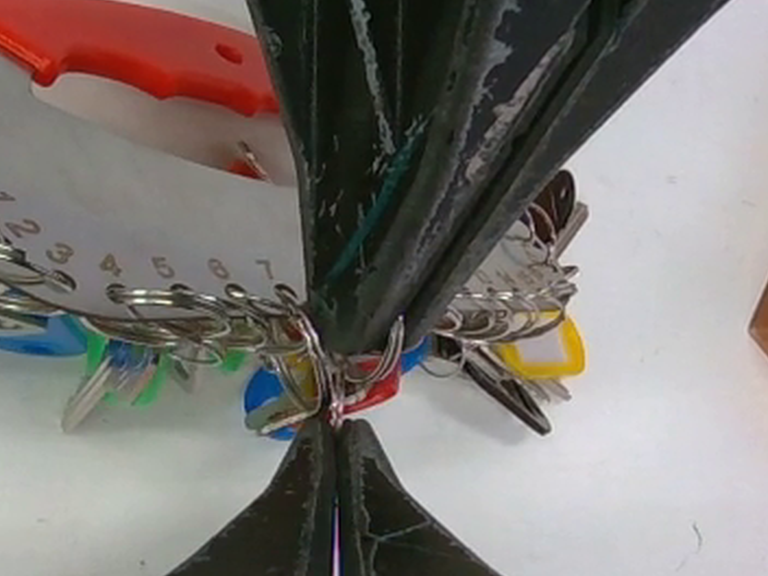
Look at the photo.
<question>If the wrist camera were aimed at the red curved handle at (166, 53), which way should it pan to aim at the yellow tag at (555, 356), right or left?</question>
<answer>Right.</answer>
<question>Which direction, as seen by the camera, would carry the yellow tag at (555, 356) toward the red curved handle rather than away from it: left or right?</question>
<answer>Left.</answer>
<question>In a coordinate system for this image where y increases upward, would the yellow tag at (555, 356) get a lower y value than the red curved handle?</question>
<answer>Yes.</answer>
